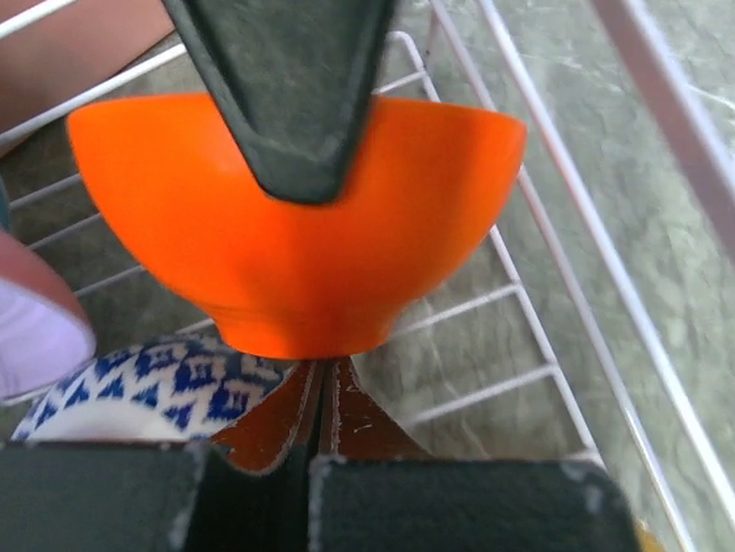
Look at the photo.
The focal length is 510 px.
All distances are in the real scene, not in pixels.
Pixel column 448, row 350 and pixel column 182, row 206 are 0.13m apart.
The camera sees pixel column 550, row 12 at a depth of 0.21m.
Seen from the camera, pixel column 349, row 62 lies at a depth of 0.07m.
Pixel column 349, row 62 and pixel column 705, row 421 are 0.18m apart.
